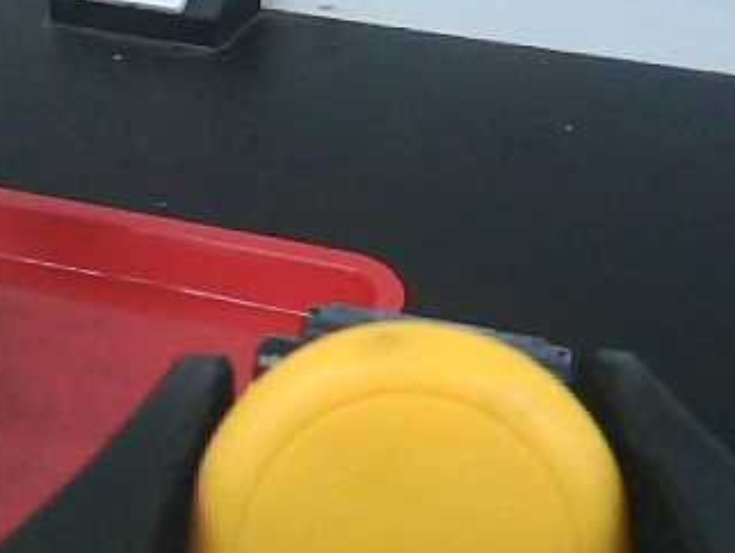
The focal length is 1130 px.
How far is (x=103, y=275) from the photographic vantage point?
2.068ft

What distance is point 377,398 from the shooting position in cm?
10.0

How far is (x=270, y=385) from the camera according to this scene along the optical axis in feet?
0.339

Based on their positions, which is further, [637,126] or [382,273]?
[637,126]

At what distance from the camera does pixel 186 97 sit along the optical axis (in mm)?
815

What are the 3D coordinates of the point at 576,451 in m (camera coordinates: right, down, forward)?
(0.018, 0.015, 0.099)

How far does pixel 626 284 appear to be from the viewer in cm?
64.2

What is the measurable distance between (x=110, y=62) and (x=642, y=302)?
45.3 centimetres

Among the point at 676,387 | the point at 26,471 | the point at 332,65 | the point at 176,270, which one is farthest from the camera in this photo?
the point at 332,65

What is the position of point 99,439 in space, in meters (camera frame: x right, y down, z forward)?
(-0.122, 0.073, 0.531)

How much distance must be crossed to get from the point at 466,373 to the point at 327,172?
63.8 centimetres

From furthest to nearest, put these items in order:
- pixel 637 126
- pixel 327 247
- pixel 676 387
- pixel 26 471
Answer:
pixel 637 126
pixel 327 247
pixel 676 387
pixel 26 471

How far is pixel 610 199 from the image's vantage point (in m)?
0.713

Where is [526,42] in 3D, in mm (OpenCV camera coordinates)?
(129, -190, 903)

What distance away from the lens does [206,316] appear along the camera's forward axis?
0.605 m

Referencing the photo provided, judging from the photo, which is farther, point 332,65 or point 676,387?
point 332,65

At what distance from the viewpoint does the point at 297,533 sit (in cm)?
9.8

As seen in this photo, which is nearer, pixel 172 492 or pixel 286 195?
pixel 172 492

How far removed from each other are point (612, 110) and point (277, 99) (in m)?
0.245

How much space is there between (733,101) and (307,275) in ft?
1.318

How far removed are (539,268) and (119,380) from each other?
242 mm

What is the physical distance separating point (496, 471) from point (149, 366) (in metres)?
0.490

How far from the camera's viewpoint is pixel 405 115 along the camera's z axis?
0.800 meters
